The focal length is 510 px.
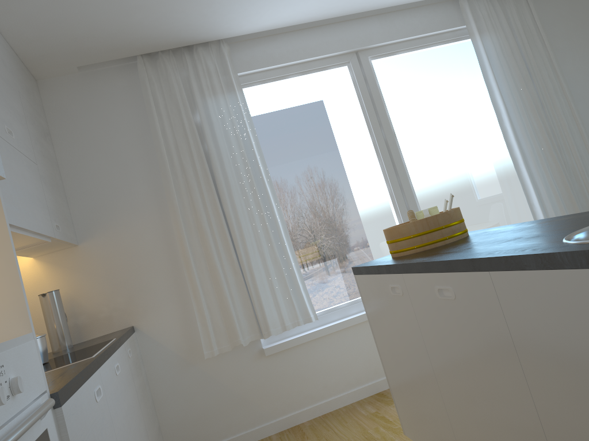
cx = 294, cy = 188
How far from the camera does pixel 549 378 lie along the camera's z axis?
130 centimetres

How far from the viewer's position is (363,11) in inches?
154

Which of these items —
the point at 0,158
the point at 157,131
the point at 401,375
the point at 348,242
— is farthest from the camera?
the point at 348,242

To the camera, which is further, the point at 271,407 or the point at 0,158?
the point at 271,407

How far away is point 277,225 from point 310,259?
1.30ft

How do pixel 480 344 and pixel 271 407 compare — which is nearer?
pixel 480 344

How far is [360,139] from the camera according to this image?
12.9ft

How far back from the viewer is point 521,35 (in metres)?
4.23

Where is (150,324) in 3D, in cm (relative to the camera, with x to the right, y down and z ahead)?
(-93, 89, 331)

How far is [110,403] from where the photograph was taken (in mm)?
1971

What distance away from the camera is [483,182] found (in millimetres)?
4094

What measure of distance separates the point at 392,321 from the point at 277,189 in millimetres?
1698

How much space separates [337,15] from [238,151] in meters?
1.31

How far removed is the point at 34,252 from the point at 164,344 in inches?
38.8

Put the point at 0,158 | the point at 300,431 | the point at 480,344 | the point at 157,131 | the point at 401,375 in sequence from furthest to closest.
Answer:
the point at 157,131 → the point at 300,431 → the point at 401,375 → the point at 480,344 → the point at 0,158

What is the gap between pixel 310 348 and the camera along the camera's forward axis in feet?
11.5

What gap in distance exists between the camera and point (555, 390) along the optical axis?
1287 millimetres

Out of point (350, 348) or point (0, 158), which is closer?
point (0, 158)

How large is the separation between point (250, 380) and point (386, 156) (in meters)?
1.90

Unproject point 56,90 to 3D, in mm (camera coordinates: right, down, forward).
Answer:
(-1614, -664, 3446)

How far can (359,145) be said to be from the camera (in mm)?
3932

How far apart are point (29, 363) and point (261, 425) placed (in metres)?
2.40

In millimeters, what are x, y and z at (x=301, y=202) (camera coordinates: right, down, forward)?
(53, 108, 3758)
